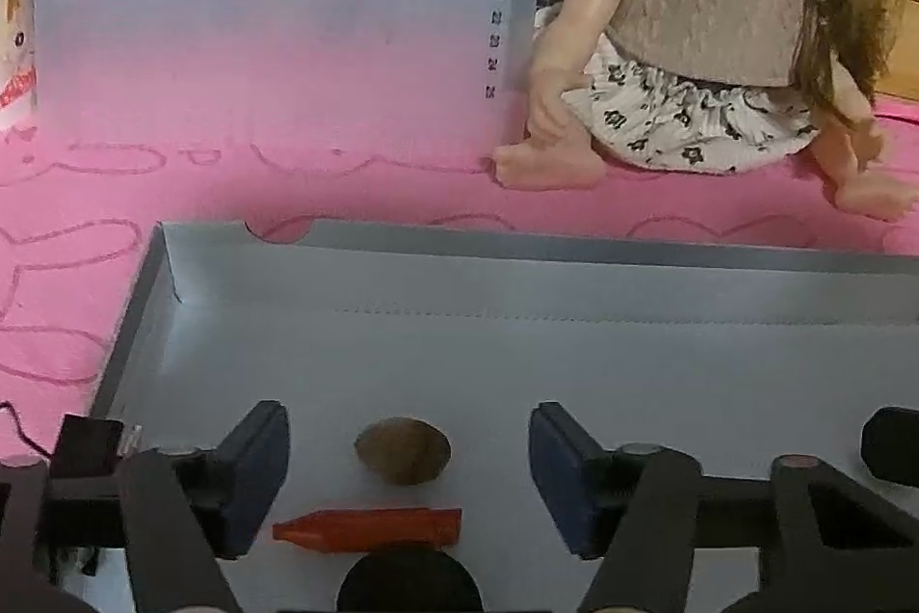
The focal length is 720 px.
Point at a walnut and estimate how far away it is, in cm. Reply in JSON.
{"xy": [404, 450], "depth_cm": 18.0}
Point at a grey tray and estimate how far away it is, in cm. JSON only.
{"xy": [609, 272], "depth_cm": 22.5}
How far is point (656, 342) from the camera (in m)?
0.23
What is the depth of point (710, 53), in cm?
30.4
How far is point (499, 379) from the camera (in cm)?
21.2
